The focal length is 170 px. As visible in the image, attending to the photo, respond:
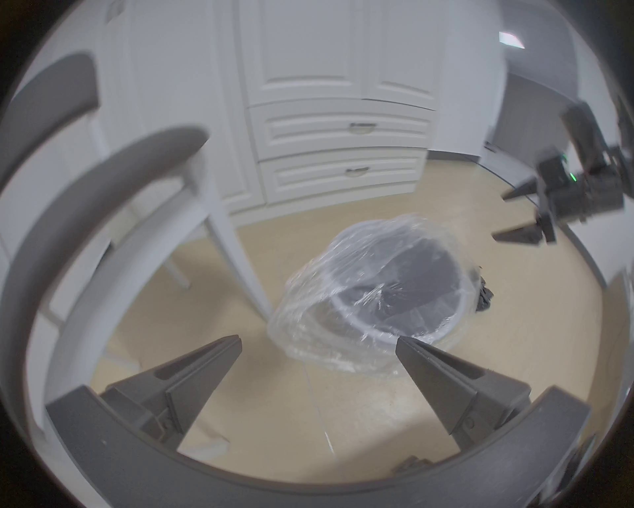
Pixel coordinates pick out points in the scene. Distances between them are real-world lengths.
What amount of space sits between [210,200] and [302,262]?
0.42 meters

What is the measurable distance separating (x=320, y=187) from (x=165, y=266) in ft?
2.12

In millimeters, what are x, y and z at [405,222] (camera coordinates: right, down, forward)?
(171, -61, 304)

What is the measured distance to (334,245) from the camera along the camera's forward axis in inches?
10.93

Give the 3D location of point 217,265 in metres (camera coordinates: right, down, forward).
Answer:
(-0.366, 0.040, 0.578)

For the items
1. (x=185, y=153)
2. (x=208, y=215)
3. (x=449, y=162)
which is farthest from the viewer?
(x=449, y=162)

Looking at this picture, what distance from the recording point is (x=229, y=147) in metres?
0.47

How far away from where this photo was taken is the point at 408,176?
76.6cm

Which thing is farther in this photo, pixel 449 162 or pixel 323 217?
pixel 449 162

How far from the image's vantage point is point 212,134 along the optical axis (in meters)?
0.42

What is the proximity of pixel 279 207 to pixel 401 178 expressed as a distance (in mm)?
614

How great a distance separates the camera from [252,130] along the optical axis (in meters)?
0.46

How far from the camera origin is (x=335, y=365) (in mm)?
355

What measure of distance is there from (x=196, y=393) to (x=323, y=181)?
731 millimetres

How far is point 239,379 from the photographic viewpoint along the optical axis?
0.33m

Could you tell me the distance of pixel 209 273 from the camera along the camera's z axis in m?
0.56

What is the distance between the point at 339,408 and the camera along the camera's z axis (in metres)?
0.29

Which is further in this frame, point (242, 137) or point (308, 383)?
point (242, 137)

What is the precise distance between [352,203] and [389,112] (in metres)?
0.43

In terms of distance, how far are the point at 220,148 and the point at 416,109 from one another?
77.0 centimetres

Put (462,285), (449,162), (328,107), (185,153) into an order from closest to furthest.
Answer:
1. (185,153)
2. (462,285)
3. (328,107)
4. (449,162)

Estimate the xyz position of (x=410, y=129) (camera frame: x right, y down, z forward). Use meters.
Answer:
(0.401, -0.533, 0.571)

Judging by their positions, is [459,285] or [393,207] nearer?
[459,285]
